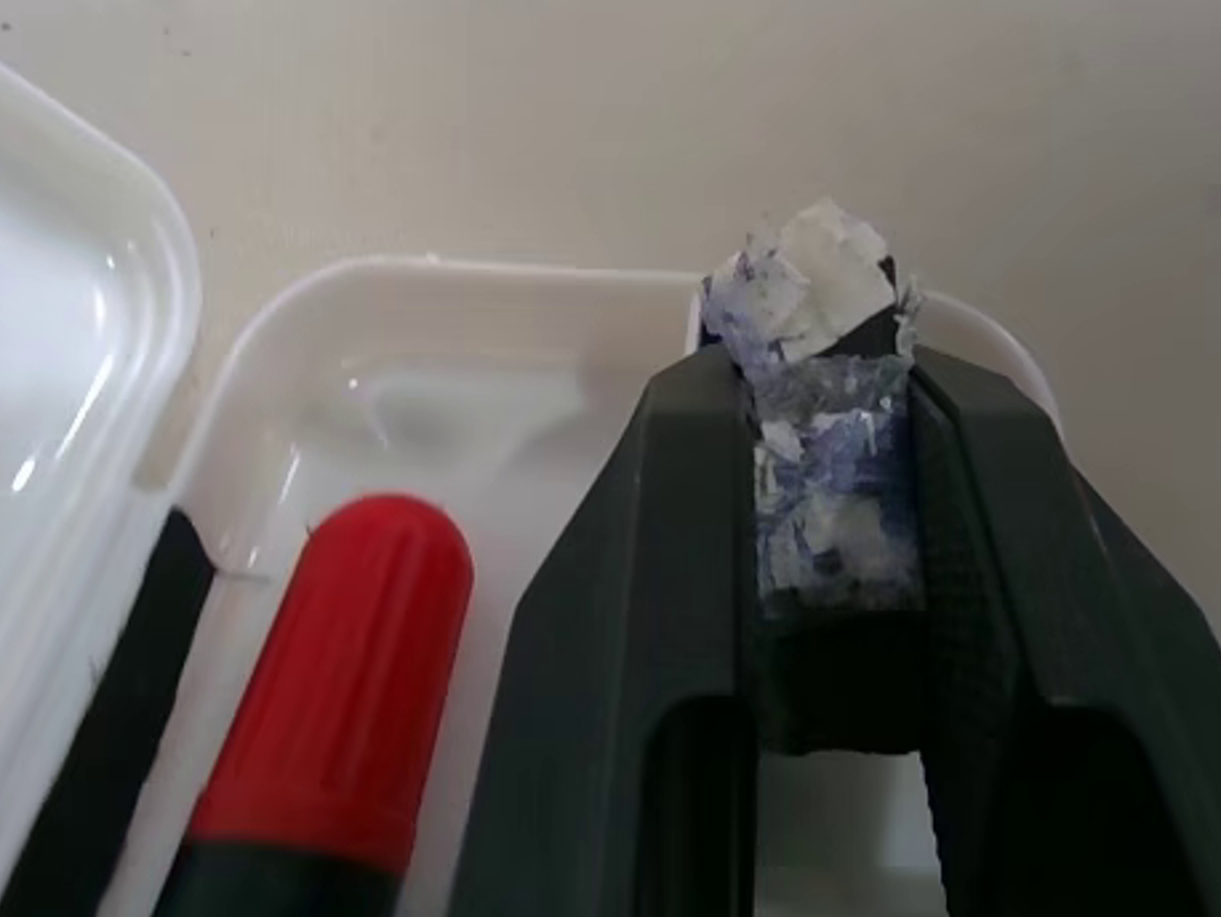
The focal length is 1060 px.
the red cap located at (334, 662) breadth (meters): 0.02
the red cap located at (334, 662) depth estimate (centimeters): 10
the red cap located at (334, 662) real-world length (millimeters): 34
